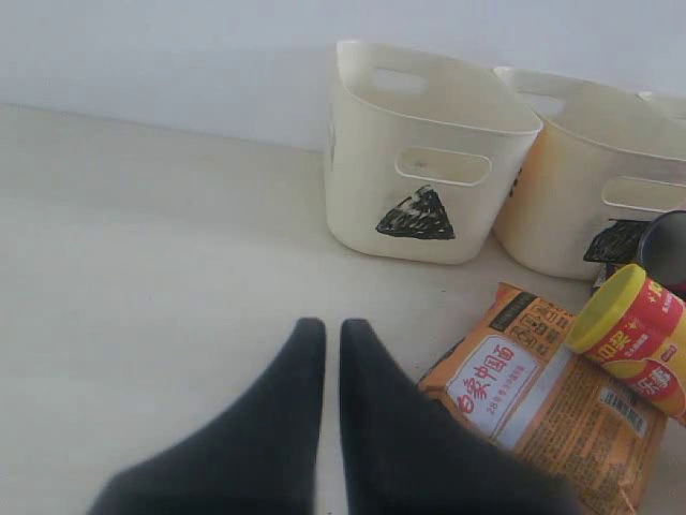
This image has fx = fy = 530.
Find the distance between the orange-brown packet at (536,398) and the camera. 332 mm
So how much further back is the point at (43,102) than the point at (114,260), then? 219 mm
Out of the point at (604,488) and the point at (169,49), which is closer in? the point at (604,488)
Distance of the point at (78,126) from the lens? 616 mm
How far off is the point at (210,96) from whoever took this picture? 639 mm
